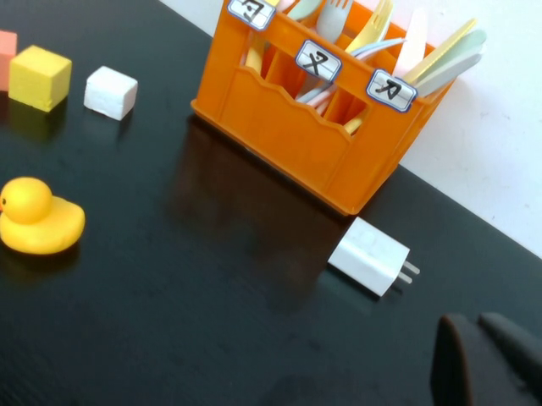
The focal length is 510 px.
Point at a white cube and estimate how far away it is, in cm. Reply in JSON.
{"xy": [112, 90], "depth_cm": 44.9}
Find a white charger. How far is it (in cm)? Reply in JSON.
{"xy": [367, 254], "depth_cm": 40.3}
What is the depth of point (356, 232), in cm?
41.7
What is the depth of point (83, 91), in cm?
46.4
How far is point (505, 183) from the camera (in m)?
0.541
